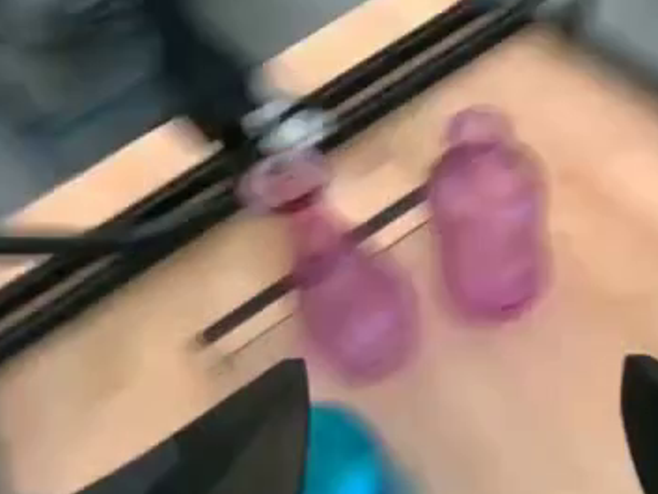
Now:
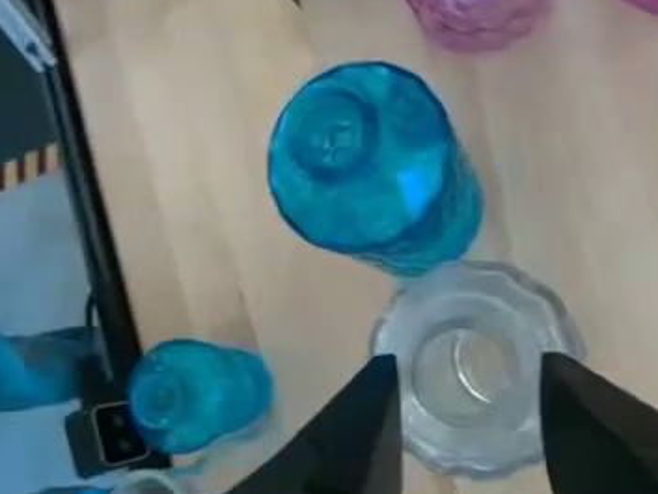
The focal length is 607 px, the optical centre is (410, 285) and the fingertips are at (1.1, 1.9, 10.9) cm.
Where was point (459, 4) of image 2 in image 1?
[357, 349]
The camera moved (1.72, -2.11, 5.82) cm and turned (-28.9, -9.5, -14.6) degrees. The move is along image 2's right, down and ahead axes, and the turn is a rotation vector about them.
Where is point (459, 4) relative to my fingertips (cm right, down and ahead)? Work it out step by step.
In image 1: (357, 349)
Lens distortion: small
With the camera's turn undone = (357, 349) rotated by (28.9, 9.5, 14.6) degrees = (485, 28)
Disparity in x = 485 - 459 = 26 px
Pixels from centre = 485 - 410 = 75 px
Depth = (focal length * move right - pixels from centre * move ahead) / disparity = (607 * 1.72 - 75 * 5.82) / 26 = (1044.04 - 436.5) / 26 = 607.54 / 26 = 23.4 cm
Right of the camera = (x - centre x) * depth / focal length = (459 - 410) * 23.4 / 607 = 1.9 cm
Down from the camera = (y - centre y) * depth / focal length = (4 - 285) * 23.4 / 607 = -10.8 cm
Offset = (right, down, depth) - fingertips = (1.9, -10.8, 23.4) - (1.1, 1.9, 10.9) = (0.8, -12.7, 12.5) cm
Between the fingers? no
